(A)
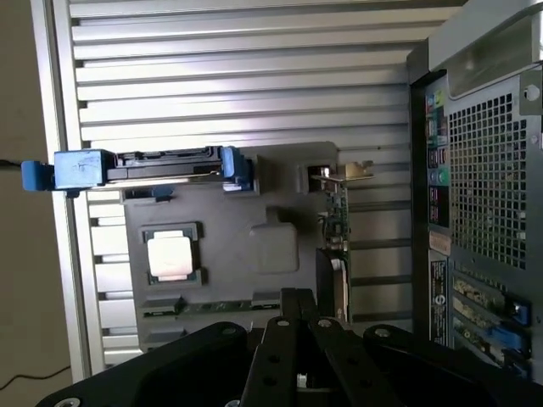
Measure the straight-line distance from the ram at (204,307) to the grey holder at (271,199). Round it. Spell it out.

Thirteen centimetres

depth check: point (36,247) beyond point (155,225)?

Yes

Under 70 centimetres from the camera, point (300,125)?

Yes

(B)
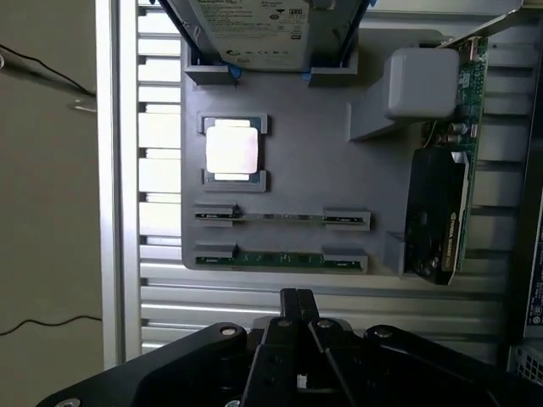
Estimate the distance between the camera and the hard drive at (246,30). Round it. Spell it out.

Twenty centimetres

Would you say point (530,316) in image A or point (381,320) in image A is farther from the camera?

Point (381,320) in image A

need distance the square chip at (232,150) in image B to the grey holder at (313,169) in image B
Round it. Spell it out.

Seven centimetres

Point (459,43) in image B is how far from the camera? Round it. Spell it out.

Twenty-one centimetres

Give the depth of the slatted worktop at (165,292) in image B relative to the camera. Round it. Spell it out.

Thirty-one centimetres

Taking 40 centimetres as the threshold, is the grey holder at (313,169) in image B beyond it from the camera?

No

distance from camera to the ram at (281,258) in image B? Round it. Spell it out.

Twenty-nine centimetres

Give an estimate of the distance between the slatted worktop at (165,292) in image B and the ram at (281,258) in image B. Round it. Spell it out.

Twelve centimetres

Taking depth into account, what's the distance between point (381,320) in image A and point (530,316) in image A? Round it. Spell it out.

Seventeen centimetres

